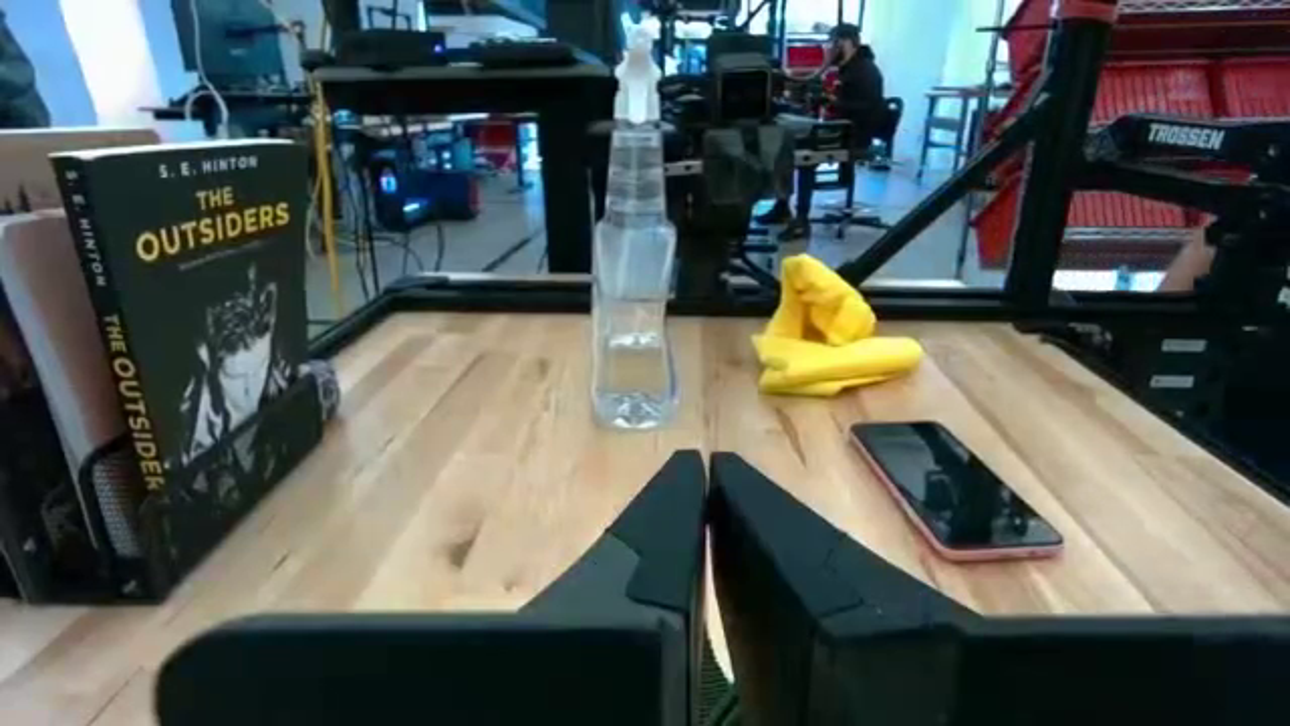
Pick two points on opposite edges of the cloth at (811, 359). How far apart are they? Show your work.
Actual size: about 10.9 cm
Edge pixels: (783, 394), (861, 299)
Apparent size = sqrt((861 - 783)^2 + (394 - 299)^2) = 123 px
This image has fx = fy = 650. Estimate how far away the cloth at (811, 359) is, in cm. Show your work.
Depth = focal length * actual size / apparent size = 650 * 10.9 / 123 = 57.6 cm
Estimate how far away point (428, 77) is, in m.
0.96
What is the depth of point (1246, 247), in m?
0.70
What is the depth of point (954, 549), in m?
0.36
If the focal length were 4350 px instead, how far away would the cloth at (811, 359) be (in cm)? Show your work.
Depth = focal length * actual size / apparent size = 4350 * 10.9 / 123 = 385.5 cm
